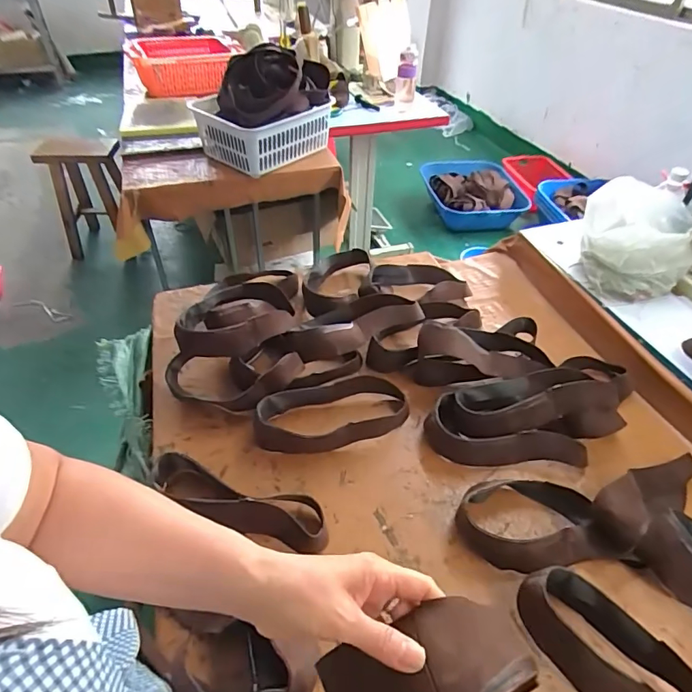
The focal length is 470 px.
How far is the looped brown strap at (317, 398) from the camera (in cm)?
80.6
